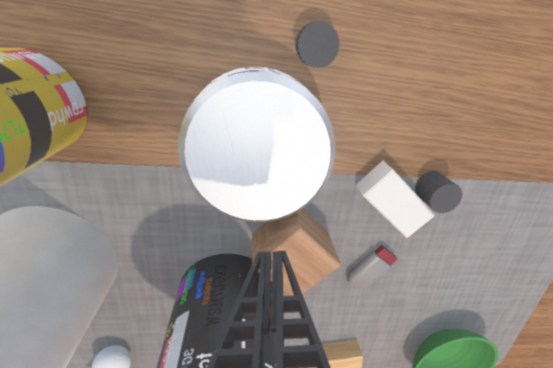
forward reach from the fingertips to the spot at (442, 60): 99 millimeters
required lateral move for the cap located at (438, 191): right
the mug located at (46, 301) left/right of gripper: left
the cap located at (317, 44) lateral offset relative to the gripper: right by 25 millimeters
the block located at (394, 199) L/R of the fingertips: right
